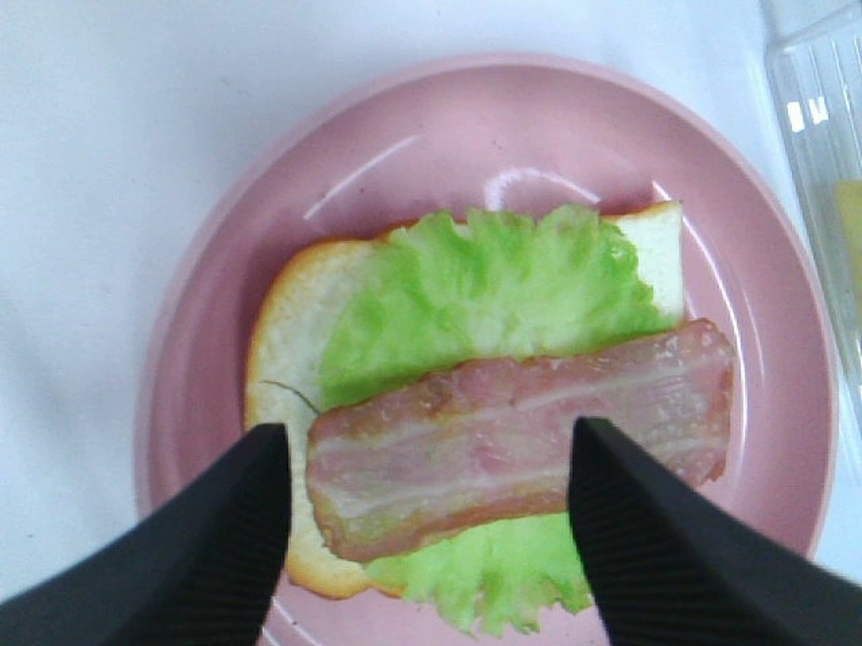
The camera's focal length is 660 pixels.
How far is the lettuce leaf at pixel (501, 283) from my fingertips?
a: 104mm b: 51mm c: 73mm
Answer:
c
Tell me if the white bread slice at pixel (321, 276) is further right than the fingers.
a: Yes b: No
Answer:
b
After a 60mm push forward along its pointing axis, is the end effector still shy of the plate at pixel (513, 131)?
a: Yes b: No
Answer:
a
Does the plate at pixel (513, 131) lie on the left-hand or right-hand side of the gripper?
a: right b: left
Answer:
a
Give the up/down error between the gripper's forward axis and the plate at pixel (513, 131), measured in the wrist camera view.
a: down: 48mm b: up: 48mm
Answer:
b
